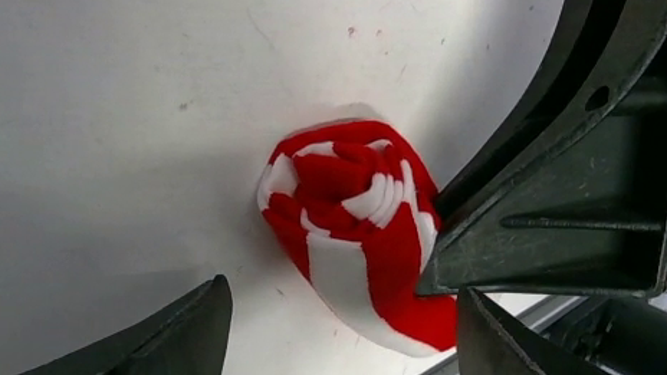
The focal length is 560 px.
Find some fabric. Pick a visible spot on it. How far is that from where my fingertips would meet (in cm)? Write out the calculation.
Where the fingertips would meet: at (342, 296), depth ≈ 14.9 cm
Fabric: at (345, 190), depth ≈ 15.0 cm
Forward = object depth - fingertip depth = 15.0 - 14.9 = 0.1 cm
Right of the fingertips ≈ 0.1 cm
Down from the fingertips ≈ -2.8 cm
Straight-line distance = sqrt(forward^2 + right^2 + down^2) = sqrt(0.1^2 + 0.1^2 + (-2.8)^2) = 2.8 cm
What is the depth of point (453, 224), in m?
0.175
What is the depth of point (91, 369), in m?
0.085
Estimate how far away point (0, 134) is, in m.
0.107
